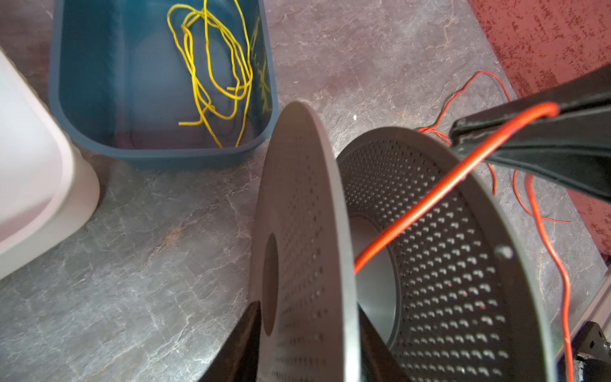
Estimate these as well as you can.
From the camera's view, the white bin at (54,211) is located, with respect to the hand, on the left.
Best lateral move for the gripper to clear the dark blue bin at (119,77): right.
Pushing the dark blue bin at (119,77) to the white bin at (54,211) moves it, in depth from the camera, closer
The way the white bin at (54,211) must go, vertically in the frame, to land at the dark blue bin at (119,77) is up.
